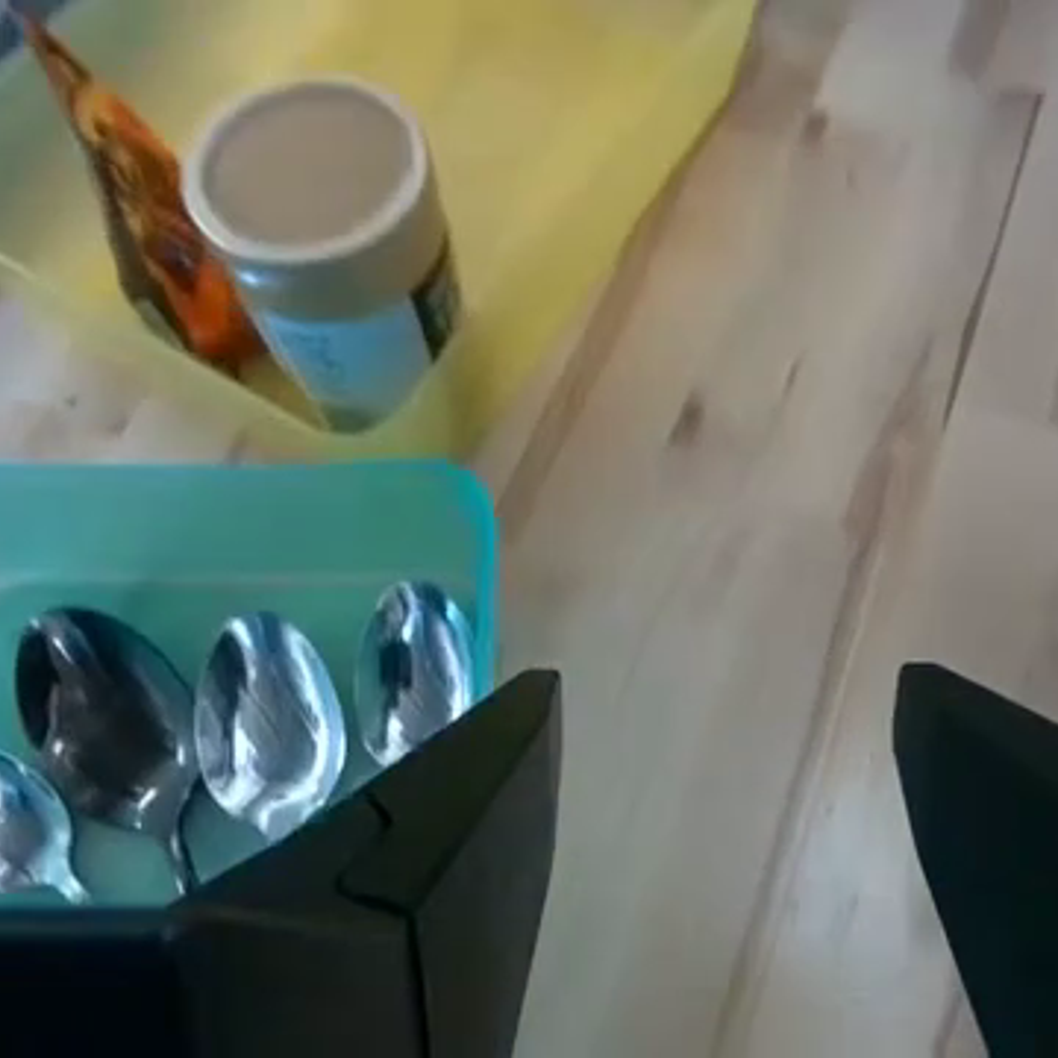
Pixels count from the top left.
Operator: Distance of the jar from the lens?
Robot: 8.6 inches
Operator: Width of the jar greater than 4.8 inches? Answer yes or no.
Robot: No
